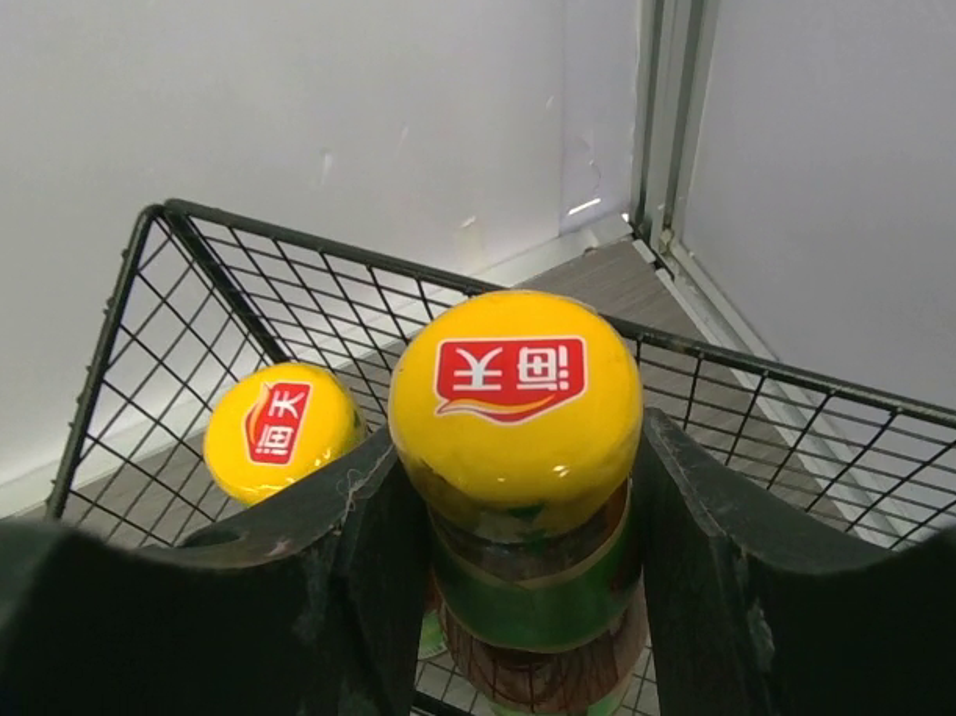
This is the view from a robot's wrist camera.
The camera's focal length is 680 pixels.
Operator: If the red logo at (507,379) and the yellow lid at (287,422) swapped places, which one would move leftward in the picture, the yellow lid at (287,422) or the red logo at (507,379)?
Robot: the red logo
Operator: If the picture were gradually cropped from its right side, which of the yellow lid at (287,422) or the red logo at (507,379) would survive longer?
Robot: the yellow lid
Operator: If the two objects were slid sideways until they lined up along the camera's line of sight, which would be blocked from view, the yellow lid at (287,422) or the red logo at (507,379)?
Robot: the yellow lid
